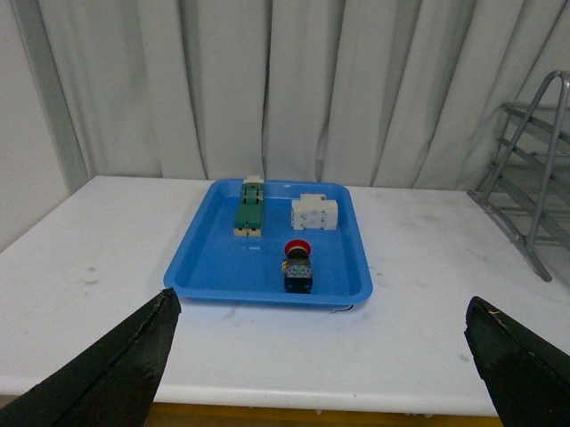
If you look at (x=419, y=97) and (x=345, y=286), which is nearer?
(x=345, y=286)

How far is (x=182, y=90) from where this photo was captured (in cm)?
64.2

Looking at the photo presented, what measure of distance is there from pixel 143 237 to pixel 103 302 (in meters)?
0.15

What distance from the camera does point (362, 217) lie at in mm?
648

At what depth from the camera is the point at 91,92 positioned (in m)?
0.65

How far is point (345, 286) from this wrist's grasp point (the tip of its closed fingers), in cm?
39.9

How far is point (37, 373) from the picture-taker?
0.36 m

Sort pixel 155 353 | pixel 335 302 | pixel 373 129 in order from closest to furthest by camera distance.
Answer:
pixel 155 353
pixel 335 302
pixel 373 129

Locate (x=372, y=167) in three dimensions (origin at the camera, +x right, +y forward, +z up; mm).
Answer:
(177, 714, 103)

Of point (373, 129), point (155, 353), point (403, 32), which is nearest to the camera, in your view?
point (155, 353)

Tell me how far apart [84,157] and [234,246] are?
415mm

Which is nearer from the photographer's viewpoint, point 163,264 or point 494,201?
point 163,264

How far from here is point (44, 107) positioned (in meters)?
0.62

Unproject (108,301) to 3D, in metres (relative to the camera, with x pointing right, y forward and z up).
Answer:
(-0.226, 0.453, -0.106)

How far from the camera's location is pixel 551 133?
497mm

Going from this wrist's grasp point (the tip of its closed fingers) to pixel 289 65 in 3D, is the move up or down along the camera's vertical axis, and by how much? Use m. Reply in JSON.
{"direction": "up", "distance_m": 0.288}

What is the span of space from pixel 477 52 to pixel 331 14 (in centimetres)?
25.1

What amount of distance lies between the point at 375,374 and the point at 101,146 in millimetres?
658

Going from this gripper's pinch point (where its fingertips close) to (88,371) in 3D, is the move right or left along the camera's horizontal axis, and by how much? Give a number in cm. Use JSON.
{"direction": "left", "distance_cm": 4.6}

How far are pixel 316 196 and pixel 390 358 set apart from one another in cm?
30.8

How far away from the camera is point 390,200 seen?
0.70 metres

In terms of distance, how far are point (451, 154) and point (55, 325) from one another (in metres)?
0.70

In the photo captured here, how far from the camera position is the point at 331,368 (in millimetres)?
377

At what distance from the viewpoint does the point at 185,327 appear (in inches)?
16.50

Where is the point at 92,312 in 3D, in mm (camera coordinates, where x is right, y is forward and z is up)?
(-237, 434, -116)

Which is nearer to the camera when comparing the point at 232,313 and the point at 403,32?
the point at 232,313

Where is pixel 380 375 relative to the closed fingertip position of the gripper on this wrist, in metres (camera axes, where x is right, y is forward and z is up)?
(0.092, 0.270, -0.144)
